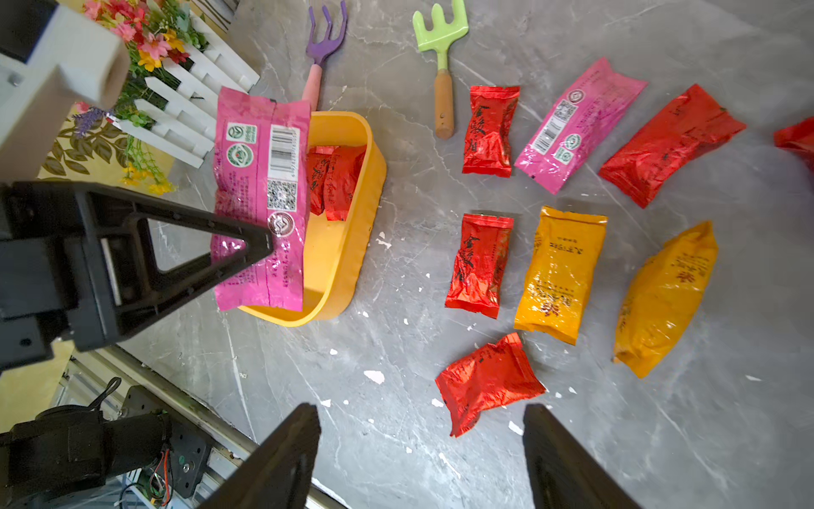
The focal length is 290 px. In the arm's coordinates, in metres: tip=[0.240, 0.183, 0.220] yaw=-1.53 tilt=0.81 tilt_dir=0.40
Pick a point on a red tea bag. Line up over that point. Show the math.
Red tea bag: pixel (479, 267)
Spot straight below the gripper: (484, 374)
Offset right in the image ≈ 0.000 m
Offset up in the image ≈ 0.092 m
Image right, in the arm's axes = (cos(yaw), sin(yaw)) = (cos(-1.53), sin(-1.53)) = (0.041, -0.999)
Image up, in the arm's axes = (-sin(yaw), cos(yaw)) = (0.999, 0.041)
Move = offset right × image right + offset up × image up = 0.000 × (0.041, -0.999) + 0.092 × (0.999, 0.041) = (0.092, 0.004) m
Target = tip + move = (0.240, 0.183) + (0.092, 0.004) = (0.332, 0.187) m
Distance to move = √(0.092² + 0.004²) = 0.092 m
Lined up before the move (within 0.02 m)? 0.092 ≥ 0.02, so no
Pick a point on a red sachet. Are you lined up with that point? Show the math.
Red sachet: pixel (693, 126)
Spot straight below the gripper: (484, 374)
Offset right in the image ≈ 0.187 m
Offset up in the image ≈ 0.194 m
Image right, in the arm's axes = (cos(yaw), sin(yaw)) = (cos(-1.53), sin(-1.53)) = (0.041, -0.999)
Image up, in the arm's axes = (-sin(yaw), cos(yaw)) = (0.999, 0.041)
Move = offset right × image right + offset up × image up = 0.187 × (0.041, -0.999) + 0.194 × (0.999, 0.041) = (0.201, -0.179) m
Target = tip + move = (0.240, 0.183) + (0.201, -0.179) = (0.441, 0.004) m
Distance to move = √(0.201² + (-0.179)²) = 0.269 m
Lined up (within 0.02 m)? 0.269 ≥ 0.02, so no
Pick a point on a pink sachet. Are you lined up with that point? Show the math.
Pink sachet: pixel (589, 110)
Spot straight below the gripper: (484, 374)
Offset right in the image ≈ 0.112 m
Offset up in the image ≈ 0.226 m
Image right, in the arm's axes = (cos(yaw), sin(yaw)) = (cos(-1.53), sin(-1.53)) = (0.041, -0.999)
Image up, in the arm's axes = (-sin(yaw), cos(yaw)) = (0.999, 0.041)
Move = offset right × image right + offset up × image up = 0.112 × (0.041, -0.999) + 0.226 × (0.999, 0.041) = (0.230, -0.103) m
Target = tip + move = (0.240, 0.183) + (0.230, -0.103) = (0.470, 0.080) m
Distance to move = √(0.230² + (-0.103)²) = 0.252 m
Lined up (within 0.02 m)? 0.252 ≥ 0.02, so no
